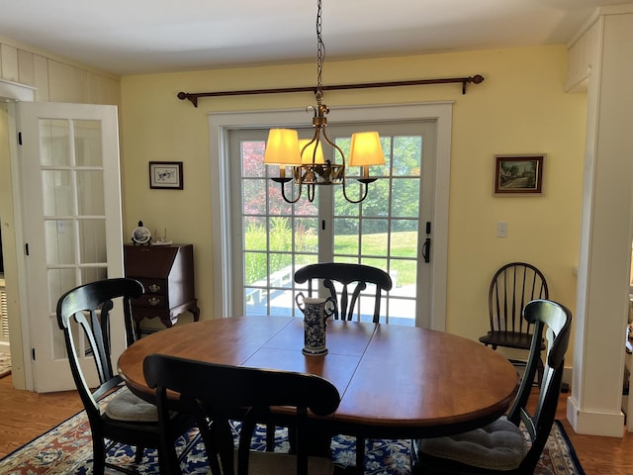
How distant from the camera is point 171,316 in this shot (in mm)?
3471

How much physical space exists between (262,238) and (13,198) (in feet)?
5.89

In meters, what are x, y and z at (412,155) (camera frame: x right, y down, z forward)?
(0.73, -0.62, 3.46)

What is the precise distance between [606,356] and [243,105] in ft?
9.87

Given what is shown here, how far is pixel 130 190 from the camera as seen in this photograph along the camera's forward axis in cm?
396

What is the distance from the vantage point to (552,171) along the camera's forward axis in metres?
3.15

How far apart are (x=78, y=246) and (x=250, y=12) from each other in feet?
6.51

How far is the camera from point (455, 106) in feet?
10.7

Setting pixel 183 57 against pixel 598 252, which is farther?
pixel 183 57

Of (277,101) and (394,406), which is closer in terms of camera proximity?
(394,406)

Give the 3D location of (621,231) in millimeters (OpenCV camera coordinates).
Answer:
(1692, -36, 2543)

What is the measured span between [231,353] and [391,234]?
1.96m

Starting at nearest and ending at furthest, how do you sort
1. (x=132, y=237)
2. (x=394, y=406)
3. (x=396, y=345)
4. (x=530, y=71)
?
(x=394, y=406) → (x=396, y=345) → (x=530, y=71) → (x=132, y=237)

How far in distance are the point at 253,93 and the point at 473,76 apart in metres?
1.63

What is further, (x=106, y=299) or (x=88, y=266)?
(x=88, y=266)

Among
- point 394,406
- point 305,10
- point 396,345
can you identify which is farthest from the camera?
point 305,10

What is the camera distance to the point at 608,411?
2639 mm

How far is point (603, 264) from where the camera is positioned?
101 inches

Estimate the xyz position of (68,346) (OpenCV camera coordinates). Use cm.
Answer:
(-103, 45, 190)

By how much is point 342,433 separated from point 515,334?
2.10 metres

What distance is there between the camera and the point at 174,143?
3832 millimetres

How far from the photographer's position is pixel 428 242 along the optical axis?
348 cm

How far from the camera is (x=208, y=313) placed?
391cm
